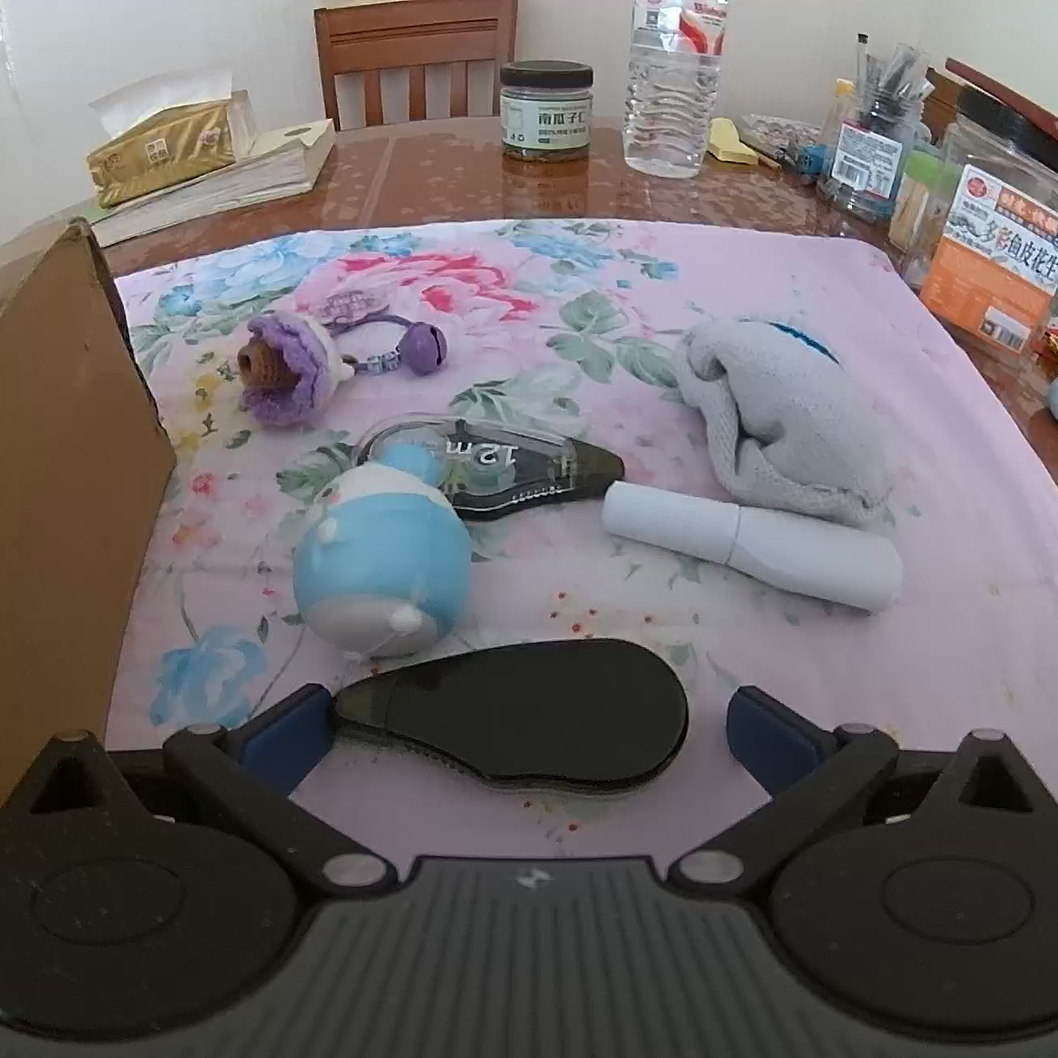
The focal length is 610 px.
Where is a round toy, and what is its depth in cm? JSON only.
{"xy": [383, 563], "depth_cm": 13.1}
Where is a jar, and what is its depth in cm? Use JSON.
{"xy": [546, 97], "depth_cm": 35.2}
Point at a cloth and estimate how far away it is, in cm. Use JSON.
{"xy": [794, 439], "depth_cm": 16.2}
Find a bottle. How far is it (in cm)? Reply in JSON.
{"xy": [677, 38], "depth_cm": 29.2}
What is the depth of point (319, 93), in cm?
90.6
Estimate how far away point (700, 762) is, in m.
0.14
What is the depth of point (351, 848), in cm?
6.4
